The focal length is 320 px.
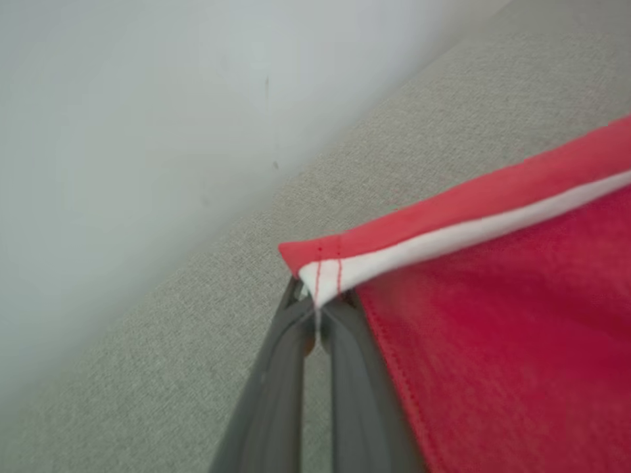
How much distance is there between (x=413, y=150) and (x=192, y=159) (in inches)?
7.33

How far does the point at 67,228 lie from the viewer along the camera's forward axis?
23.7cm

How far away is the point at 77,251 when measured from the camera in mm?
250

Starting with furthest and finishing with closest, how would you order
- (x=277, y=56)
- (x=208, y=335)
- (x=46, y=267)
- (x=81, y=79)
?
(x=277, y=56), (x=46, y=267), (x=81, y=79), (x=208, y=335)

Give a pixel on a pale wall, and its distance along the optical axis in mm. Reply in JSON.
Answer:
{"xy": [57, 164], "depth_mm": 215}

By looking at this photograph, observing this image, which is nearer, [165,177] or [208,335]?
[208,335]

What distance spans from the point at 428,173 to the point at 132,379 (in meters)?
0.202

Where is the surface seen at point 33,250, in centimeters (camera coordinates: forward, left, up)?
(22.9, 20.9, -1.1)

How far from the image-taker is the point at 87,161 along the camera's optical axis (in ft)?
0.742

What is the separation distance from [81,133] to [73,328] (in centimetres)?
17.1

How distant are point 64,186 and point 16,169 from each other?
0.096 feet

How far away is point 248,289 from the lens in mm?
179

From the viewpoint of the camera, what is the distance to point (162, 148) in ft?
0.843

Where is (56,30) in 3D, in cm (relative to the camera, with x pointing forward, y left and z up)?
(18.1, 15.8, 12.6)

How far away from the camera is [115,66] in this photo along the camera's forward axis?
0.690ft

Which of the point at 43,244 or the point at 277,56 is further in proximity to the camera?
the point at 277,56

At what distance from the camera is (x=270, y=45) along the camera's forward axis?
0.275 metres

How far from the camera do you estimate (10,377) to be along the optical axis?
257 millimetres
